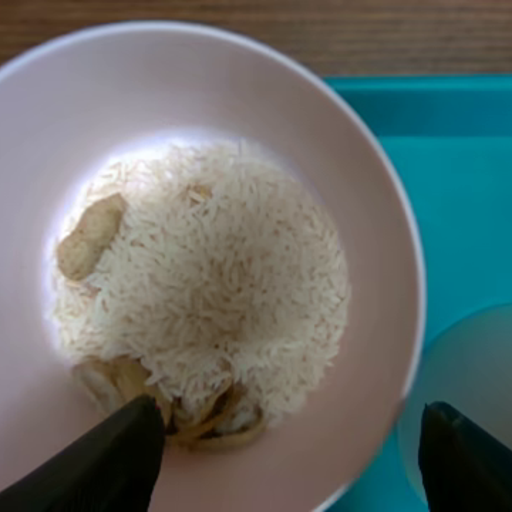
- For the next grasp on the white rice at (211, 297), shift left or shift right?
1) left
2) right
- 1
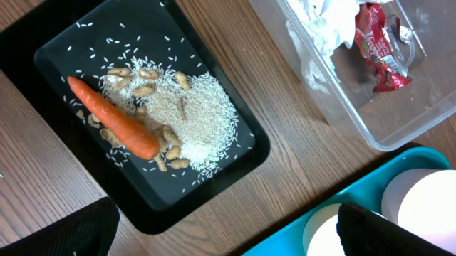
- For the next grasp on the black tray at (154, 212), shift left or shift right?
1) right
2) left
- 2
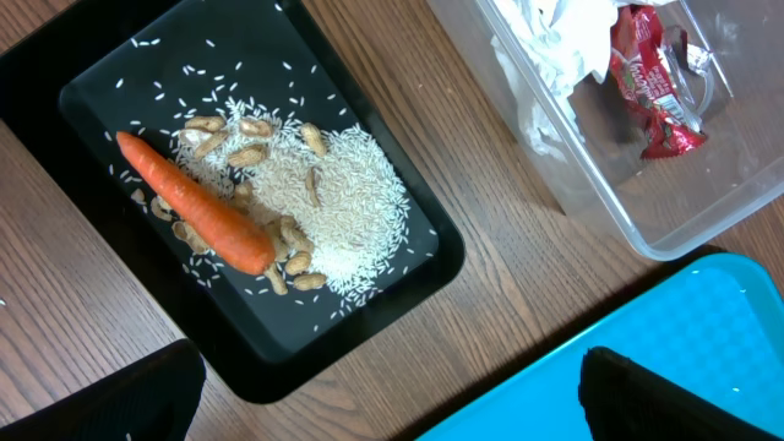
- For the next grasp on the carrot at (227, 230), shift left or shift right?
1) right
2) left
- 2
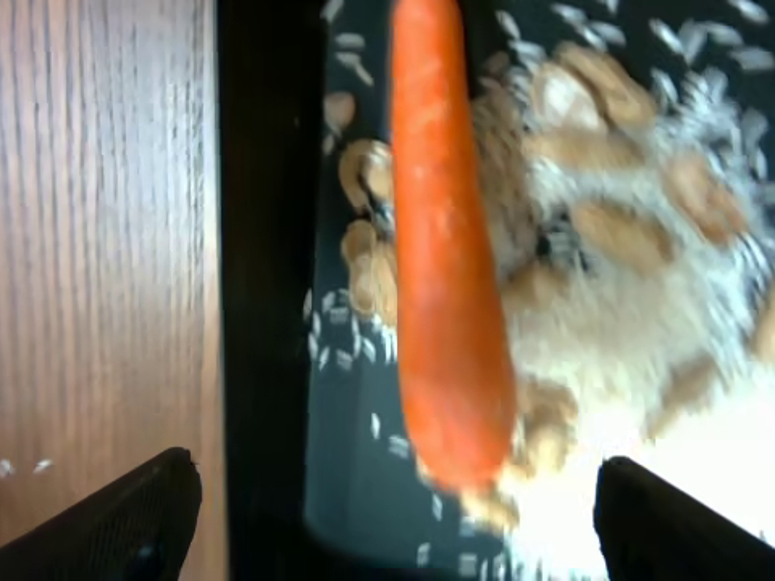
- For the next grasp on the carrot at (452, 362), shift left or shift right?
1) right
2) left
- 1
